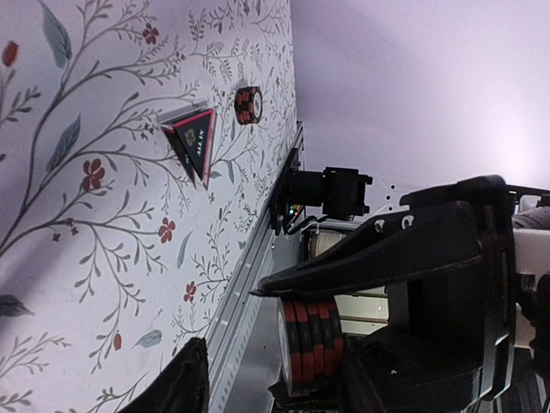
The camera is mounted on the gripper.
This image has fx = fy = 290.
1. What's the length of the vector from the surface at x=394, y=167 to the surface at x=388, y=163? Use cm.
The Euclidean distance from the surface at x=394, y=167 to the surface at x=388, y=163 measures 2.3 centimeters.
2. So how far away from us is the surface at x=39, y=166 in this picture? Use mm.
The z-distance from the camera to the surface at x=39, y=166 is 88 millimeters.
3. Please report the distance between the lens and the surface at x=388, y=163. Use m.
The range from the camera to the surface at x=388, y=163 is 0.686 meters.
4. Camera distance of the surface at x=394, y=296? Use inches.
Relative to the camera, the surface at x=394, y=296 sits at a depth of 5.5 inches.
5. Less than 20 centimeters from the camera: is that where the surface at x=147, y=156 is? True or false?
True.
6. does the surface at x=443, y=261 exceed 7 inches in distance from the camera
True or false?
False.
